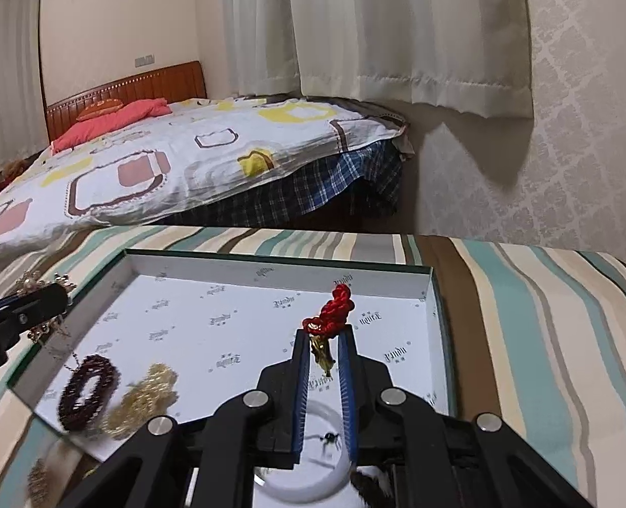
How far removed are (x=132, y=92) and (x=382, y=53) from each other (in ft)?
7.26

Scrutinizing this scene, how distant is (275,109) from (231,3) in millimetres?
911

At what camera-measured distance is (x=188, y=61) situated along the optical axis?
7.111 ft

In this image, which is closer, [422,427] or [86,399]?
[422,427]

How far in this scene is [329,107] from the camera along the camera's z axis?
0.94 metres

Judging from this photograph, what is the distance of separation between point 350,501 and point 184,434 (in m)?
0.12

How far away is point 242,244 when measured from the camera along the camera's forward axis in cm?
36.4

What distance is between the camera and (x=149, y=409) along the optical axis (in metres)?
0.17

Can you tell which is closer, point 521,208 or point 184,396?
point 184,396

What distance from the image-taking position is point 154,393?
18.1 centimetres

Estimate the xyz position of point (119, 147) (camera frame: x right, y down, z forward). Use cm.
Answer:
(-64.4, -35.7, 84.4)

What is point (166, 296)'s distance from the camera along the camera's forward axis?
0.955ft

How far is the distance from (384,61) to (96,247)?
787mm

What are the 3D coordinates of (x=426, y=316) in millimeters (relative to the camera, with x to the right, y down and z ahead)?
(95, 52, 244)

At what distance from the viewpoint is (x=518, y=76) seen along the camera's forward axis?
1.559ft

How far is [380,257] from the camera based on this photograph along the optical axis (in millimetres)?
323

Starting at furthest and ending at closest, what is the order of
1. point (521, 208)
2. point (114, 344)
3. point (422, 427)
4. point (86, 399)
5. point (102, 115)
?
point (102, 115), point (521, 208), point (114, 344), point (86, 399), point (422, 427)

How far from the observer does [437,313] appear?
217mm

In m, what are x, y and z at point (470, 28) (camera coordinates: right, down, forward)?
(0.323, -0.478, 0.459)

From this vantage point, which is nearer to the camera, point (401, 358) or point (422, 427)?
point (422, 427)

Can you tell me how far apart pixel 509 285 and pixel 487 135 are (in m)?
0.56

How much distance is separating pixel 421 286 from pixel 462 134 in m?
0.64

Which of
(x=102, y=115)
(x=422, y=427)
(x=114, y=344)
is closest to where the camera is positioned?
(x=422, y=427)
